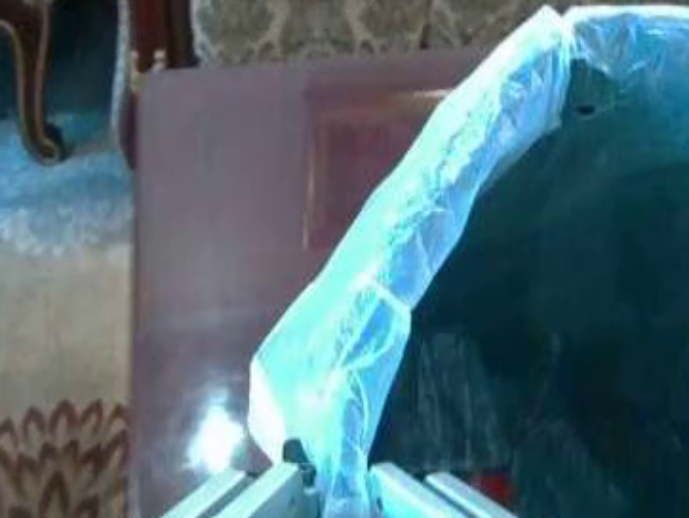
the spot at (330, 208) camera distance (meters): 0.762
depth separation the spot at (295, 328) to the spot at (139, 349) (meters): 0.436
more distant of the spot at (644, 153) / the spot at (111, 482): spot at (111, 482)
